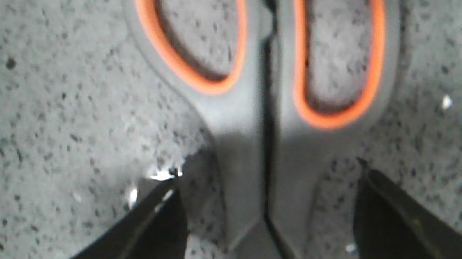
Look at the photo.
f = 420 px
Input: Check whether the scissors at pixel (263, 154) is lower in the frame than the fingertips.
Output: no
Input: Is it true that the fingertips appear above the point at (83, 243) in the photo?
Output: yes
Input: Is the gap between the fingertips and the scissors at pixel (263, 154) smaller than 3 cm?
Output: yes
